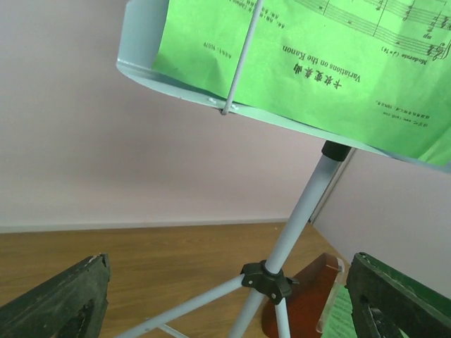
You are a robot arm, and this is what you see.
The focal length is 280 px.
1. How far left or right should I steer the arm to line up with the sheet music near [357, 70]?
Right 8.6 centimeters.
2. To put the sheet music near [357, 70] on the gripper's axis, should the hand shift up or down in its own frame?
Up.
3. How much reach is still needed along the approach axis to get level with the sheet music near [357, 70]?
12.0 centimeters.
